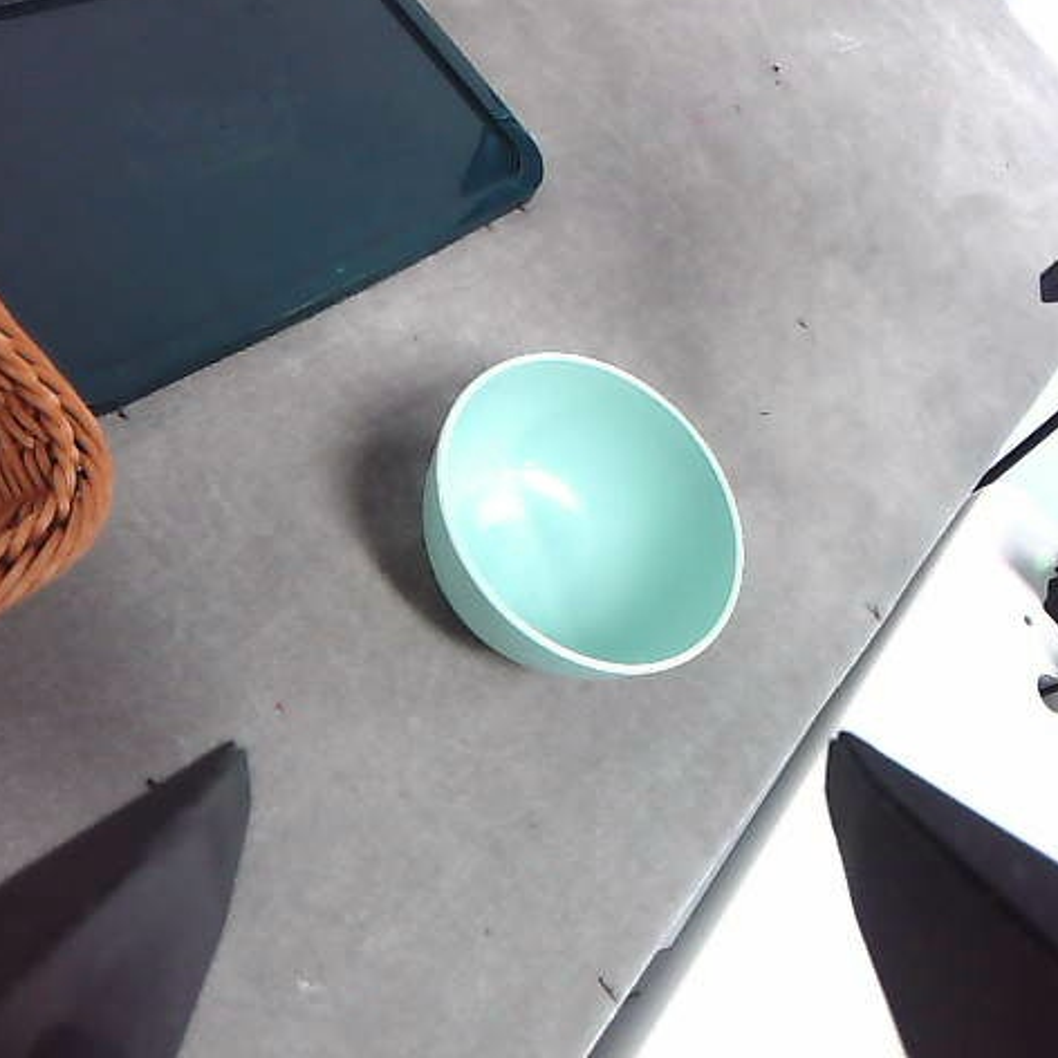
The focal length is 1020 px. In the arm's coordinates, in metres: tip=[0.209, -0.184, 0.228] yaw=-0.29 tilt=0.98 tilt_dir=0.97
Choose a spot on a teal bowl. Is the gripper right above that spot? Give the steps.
Teal bowl: pixel (581, 514)
Spot straight below the gripper: (242, 987)
Offset right in the image ~ 0.106 m
Offset up in the image ~ 0.176 m
Image right, in the arm's axes = (cos(yaw), sin(yaw)) = (cos(-0.29), sin(-0.29)) = (0.958, -0.286)
Image up, in the arm's axes = (-sin(yaw), cos(yaw)) = (0.286, 0.958)
Move = offset right * image right + offset up * image up = 0.106 * (0.958, -0.286) + 0.176 * (0.286, 0.958) = (0.152, 0.138) m
Goal = tip + move = (0.209, -0.184) + (0.152, 0.138) = (0.361, -0.046) m
Distance to move = sqrt(0.152**2 + 0.138**2) = 0.205 m
Lined up (within 0.02 m)? 0.205 >= 0.02, so no
